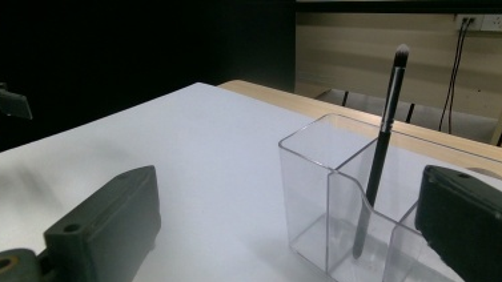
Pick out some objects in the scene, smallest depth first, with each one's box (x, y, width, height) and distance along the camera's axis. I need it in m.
1. black makeup brush: [353, 44, 56, 214], 0.184 m
2. white power outlet: [455, 15, 30, 16], 1.071 m

